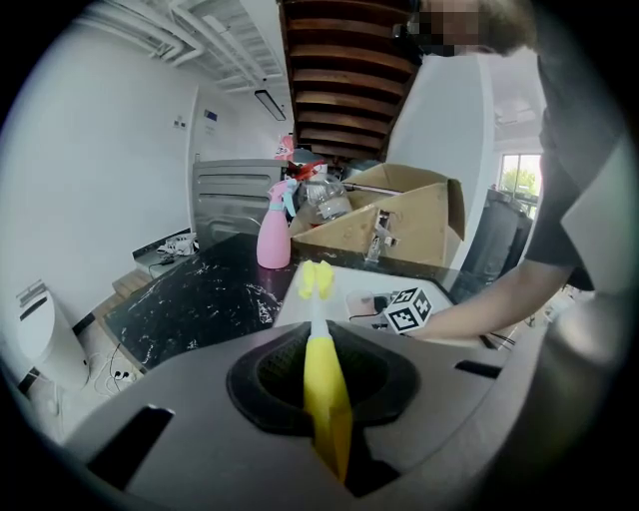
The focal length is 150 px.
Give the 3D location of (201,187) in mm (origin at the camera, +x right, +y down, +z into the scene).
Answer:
(-587, -317, 610)

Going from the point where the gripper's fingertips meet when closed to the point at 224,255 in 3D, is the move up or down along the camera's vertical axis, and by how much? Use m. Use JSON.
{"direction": "up", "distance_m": 0.040}

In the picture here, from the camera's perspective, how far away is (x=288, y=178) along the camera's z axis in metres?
0.611

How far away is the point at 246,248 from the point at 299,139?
7.069 ft

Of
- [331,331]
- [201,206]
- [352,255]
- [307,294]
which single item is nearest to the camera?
[331,331]

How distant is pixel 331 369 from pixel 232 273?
30.6 cm

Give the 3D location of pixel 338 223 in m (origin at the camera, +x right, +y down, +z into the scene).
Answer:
(0.070, -0.091, 0.494)

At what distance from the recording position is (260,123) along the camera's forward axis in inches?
102.44

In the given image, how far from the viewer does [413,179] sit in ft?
1.846

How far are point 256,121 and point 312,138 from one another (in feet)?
5.915

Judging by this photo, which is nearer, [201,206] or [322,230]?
[322,230]

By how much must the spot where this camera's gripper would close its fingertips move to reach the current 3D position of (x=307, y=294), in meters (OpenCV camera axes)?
(-0.021, -0.001, 0.061)

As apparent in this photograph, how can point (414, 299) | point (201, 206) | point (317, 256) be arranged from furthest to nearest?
point (201, 206), point (317, 256), point (414, 299)

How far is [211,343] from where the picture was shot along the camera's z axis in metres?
0.156

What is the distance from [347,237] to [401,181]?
18.84 inches

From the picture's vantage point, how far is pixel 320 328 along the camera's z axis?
9.9cm

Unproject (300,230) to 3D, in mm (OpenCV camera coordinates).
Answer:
(-89, -100, 736)

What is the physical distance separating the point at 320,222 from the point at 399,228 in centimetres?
38.3

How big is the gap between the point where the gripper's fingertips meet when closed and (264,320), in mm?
150

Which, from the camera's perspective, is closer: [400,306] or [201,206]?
[400,306]

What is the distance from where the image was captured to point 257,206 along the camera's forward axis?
0.624 meters

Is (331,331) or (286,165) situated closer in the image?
(331,331)

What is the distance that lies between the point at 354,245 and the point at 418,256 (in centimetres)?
25.8

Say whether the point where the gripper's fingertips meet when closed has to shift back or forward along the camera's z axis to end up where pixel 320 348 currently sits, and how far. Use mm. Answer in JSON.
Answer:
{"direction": "back", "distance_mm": 26}

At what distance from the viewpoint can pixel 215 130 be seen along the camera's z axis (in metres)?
1.658

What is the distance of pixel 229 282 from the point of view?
0.908 feet

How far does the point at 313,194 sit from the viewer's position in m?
0.665
